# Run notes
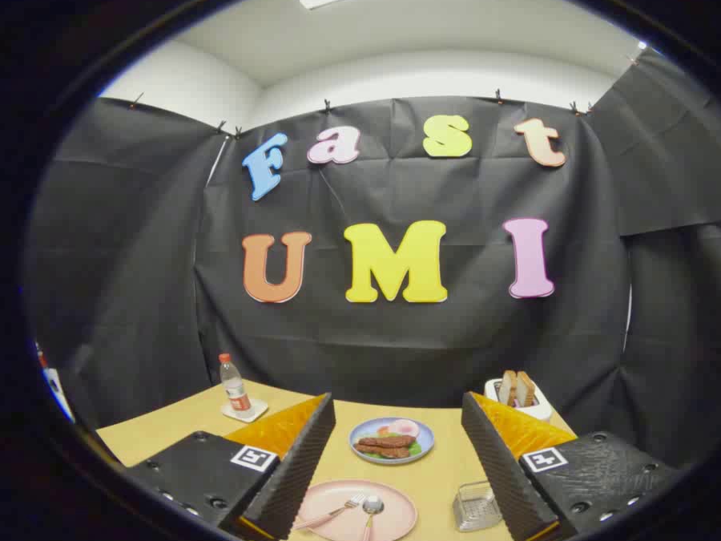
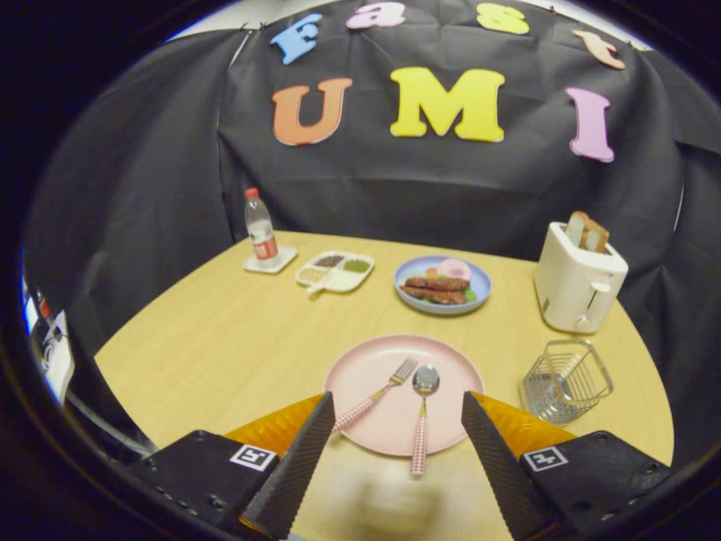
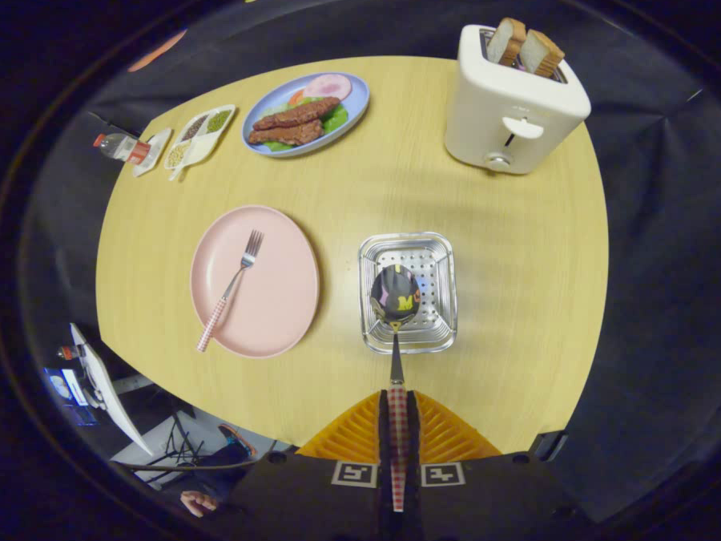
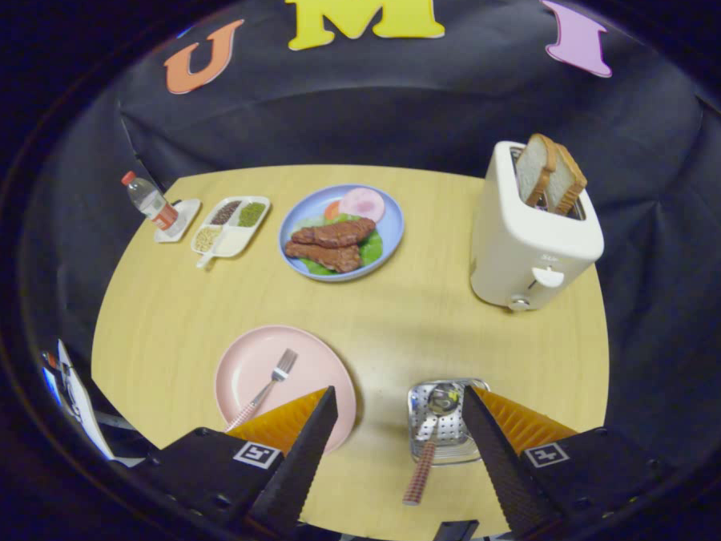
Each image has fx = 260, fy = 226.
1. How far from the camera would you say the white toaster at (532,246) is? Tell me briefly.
About 19.9 centimetres from the camera.
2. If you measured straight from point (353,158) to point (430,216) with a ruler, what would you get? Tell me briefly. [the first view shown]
~41.1 centimetres
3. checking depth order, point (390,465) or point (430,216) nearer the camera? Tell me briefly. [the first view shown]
Going with point (390,465).
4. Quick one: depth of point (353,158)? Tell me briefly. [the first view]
91.9 centimetres from the camera.
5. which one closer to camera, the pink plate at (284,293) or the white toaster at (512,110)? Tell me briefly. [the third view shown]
The white toaster is nearer.
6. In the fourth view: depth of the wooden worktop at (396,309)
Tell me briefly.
Its depth is about 34.8 centimetres.
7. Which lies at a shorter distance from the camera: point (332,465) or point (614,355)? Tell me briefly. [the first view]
point (332,465)
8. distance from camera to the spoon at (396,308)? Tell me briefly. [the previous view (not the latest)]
Its depth is about 18.6 centimetres.
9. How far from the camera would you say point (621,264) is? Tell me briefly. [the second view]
The depth is 25.8 centimetres.
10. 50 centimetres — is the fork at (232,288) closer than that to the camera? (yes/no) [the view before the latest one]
yes
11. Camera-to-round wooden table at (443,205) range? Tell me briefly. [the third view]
Depth: 29.4 centimetres.
